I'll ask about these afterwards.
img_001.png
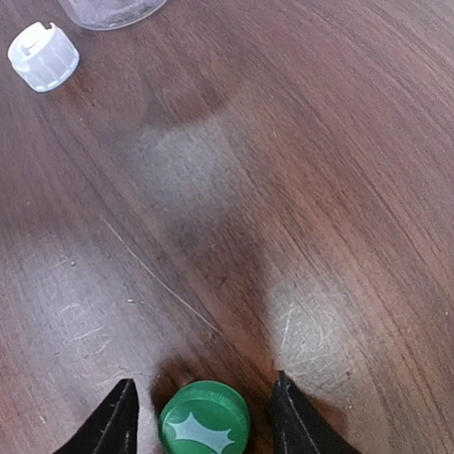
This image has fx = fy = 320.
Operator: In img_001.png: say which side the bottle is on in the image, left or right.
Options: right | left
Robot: left
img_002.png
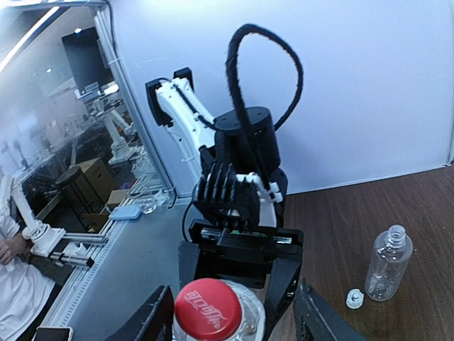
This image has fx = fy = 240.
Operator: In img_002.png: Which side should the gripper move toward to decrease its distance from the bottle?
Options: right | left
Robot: right
